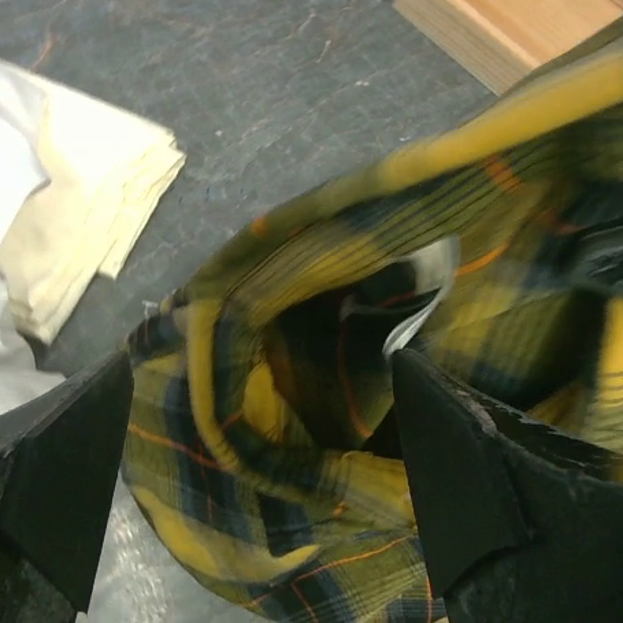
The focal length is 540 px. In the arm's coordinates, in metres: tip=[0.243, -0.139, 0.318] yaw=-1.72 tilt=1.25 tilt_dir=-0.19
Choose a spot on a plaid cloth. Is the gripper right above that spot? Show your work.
Plaid cloth: pixel (264, 473)
Where the gripper would land: (227, 451)
Gap right in the image ≈ 0.005 m
Gap up in the image ≈ -0.028 m
Image right, in the arm's axes = (cos(yaw), sin(yaw)) = (cos(-1.72), sin(-1.72)) = (-0.149, -0.989)
Image up, in the arm's axes = (-sin(yaw), cos(yaw)) = (0.989, -0.149)
Move = gap right × image right + gap up × image up = 0.005 × (-0.149, -0.989) + (-0.028) × (0.989, -0.149) = (-0.028, -0.001) m
New position = tip + move = (0.243, -0.139) + (-0.028, -0.001) = (0.215, -0.140) m
Length of the move = √((-0.028)² + (-0.001)²) = 0.028 m
Lined up (within 0.02 m)? 0.028 ≥ 0.02, so no
